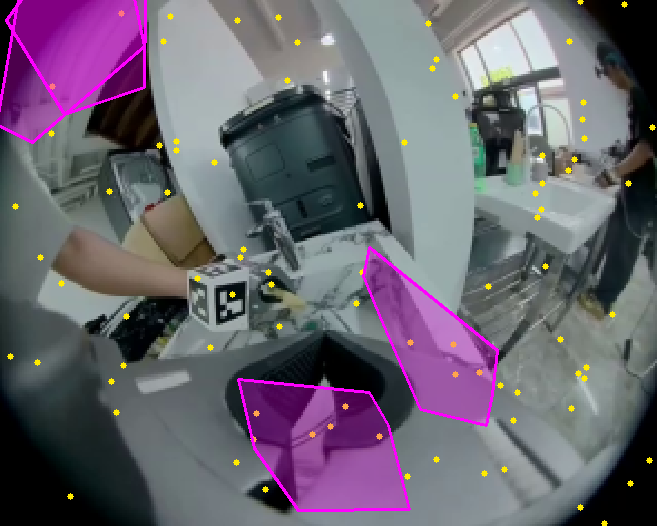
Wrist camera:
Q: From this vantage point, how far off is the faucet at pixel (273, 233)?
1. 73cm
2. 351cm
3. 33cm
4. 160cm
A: 3.
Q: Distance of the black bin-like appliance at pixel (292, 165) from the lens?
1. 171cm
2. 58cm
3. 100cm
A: 2.
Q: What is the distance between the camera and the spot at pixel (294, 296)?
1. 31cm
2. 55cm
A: 1.
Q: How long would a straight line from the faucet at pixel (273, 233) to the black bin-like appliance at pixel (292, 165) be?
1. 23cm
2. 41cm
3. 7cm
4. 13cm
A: 2.
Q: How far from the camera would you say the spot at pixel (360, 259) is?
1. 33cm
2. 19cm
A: 1.
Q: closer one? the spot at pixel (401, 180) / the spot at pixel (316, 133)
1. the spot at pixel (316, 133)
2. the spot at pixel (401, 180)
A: 2.
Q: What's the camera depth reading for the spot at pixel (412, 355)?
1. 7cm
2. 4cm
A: 1.
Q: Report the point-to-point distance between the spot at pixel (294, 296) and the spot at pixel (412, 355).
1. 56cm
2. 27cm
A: 2.
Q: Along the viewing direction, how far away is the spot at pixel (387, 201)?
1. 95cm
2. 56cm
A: 2.
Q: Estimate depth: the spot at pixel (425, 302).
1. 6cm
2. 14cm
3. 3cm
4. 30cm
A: 2.
